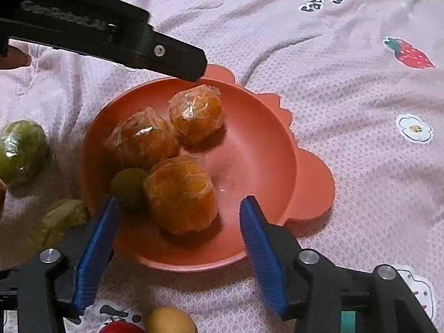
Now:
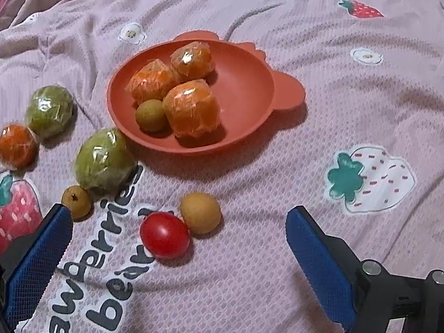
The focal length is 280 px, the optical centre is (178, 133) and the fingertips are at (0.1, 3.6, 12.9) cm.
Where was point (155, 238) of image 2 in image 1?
out of view
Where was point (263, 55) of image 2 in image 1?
[289, 117]
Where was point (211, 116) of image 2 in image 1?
[203, 214]
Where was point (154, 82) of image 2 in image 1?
[138, 144]
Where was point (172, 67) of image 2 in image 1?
[168, 119]
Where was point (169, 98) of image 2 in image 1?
[149, 182]
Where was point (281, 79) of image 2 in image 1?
[306, 166]
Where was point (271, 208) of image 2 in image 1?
out of view
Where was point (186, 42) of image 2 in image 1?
[193, 84]
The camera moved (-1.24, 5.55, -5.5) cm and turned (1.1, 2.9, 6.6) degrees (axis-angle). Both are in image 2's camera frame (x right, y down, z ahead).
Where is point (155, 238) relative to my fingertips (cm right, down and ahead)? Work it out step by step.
Same point in image 1: out of view, so can't triangulate
Depth ≈ 15.6 cm
Right of the camera ≈ -1.4 cm
Down from the camera ≈ 6.2 cm
From the fingertips = (right, down, depth) - fingertips = (-1.4, 6.2, 15.6) - (0.1, 3.6, 12.9) = (-1.5, 2.6, 2.7) cm
Is that point where the fingertips would close? no
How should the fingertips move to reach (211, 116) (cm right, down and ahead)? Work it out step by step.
Same point in image 1: (203, 214)
Lens distortion: small
Corrected for the turn = (203, 214) rotated by (-1.1, -2.9, -6.6) degrees = (198, 217)
Disparity in y = 217 - 116 = 101 px
Pixels from centre = 217 - 133 = 84 px
Depth = (focal length · move down - pixels from centre · move ahead) / disparity = (280 · 5.55 - 84 · (-5.5)) / 101 = (1554 - (-462)) / 101 = 2016 / 101 = 20.0 cm
Right of the camera = (x - centre x) · depth / focal length = (211 - 178) · 20.0 / 280 = 2.4 cm
Down from the camera = (y - centre y) · depth / focal length = (116 - 133) · 20.0 / 280 = -1.2 cm
From the fingertips = (right, down, depth) - fingertips = (2.4, -1.2, 20.0) - (0.1, 3.6, 12.9) = (2.3, -4.8, 7.1) cm
Is that point where the fingertips would close? no
